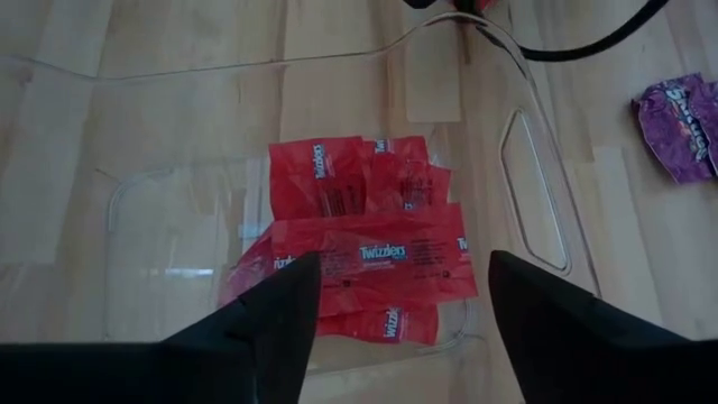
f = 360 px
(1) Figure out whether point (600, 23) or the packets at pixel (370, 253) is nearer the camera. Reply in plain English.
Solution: It looks like the packets at pixel (370, 253) is nearer.
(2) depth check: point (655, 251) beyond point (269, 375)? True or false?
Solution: true
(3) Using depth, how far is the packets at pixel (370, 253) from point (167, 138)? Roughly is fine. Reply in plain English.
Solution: Straight line: 0.17 metres.
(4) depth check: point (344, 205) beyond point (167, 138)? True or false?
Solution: false
